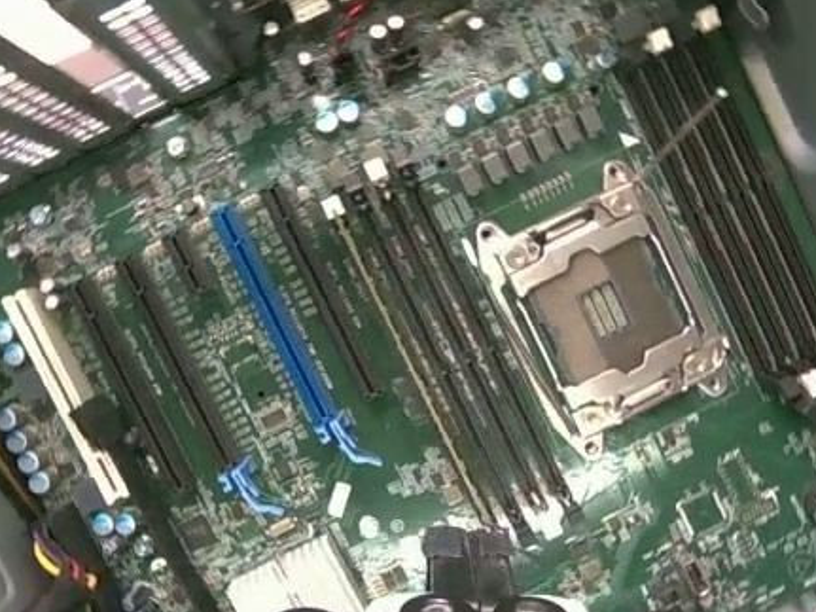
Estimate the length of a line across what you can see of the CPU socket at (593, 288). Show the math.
Actual span ≈ 8.3 cm
Endpoints: (557, 216), (652, 406)
Span in the image = √((652 − 557)² + (406 − 216)²) = 212 px
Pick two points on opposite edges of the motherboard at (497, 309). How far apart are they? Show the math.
Actual span ≈ 30.7 cm
Endpoints: (88, 524), (780, 161)
Span in the image = √((780 − 88)² + (524 − 161)²) = 781 px
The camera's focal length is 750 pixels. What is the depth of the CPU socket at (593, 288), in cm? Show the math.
Depth = focal length × actual span ÷ span in the image = 750 × 8.3 ÷ 212 = 29.4 cm
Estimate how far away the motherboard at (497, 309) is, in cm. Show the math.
Depth = focal length × actual span ÷ span in the image = 750 × 30.7 ÷ 781 = 29.5 cm
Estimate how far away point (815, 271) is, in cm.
29.9
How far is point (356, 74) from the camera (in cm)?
28.8
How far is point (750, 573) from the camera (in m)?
0.303
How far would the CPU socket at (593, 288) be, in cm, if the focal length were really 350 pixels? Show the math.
Depth = focal length × actual span ÷ span in the image = 350 × 8.3 ÷ 212 = 13.7 cm
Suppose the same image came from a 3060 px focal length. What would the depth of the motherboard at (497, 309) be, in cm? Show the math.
Depth = focal length × actual span ÷ span in the image = 3060 × 30.7 ÷ 781 = 120.3 cm
